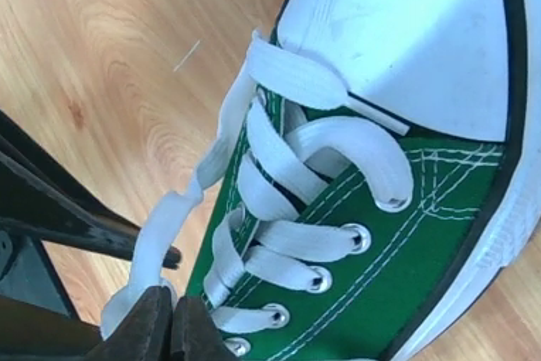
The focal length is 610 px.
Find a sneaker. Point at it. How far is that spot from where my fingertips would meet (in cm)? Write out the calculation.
Where the fingertips would meet: at (174, 301), depth: about 14.9 cm
Sneaker: at (400, 217), depth: about 16.3 cm
Forward = object depth - fingertip depth = 16.3 - 14.9 = 1.4 cm
Right of the fingertips: about 6.0 cm
Down from the fingertips: about -2.1 cm
Total distance = sqrt(forward^2 + right^2 + down^2) = sqrt(1.4^2 + 6.0^2 + (-2.1)^2) = 6.5 cm
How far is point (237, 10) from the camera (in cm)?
23.6
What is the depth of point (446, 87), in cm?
14.3
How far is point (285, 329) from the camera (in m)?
0.191
